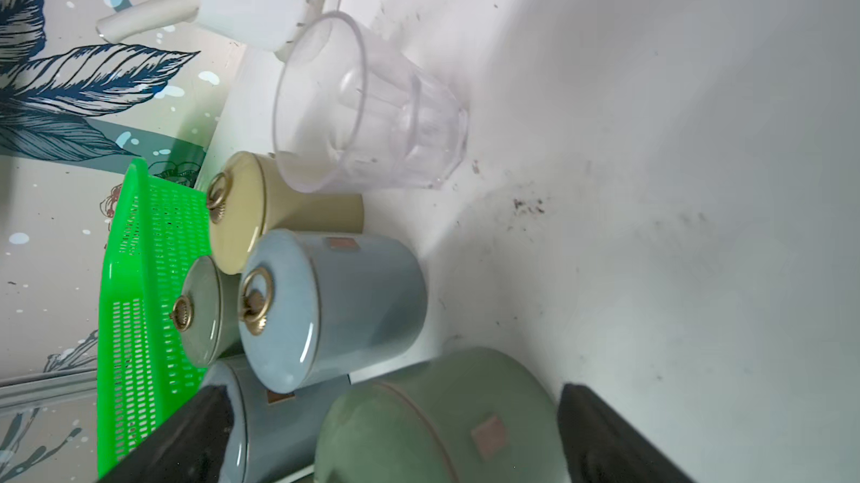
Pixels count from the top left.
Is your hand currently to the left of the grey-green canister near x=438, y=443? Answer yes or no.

Yes.

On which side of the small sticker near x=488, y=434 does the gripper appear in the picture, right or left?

Left.

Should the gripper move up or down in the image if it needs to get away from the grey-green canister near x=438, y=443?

Up.

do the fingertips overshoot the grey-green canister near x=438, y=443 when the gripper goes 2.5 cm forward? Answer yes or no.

Yes.

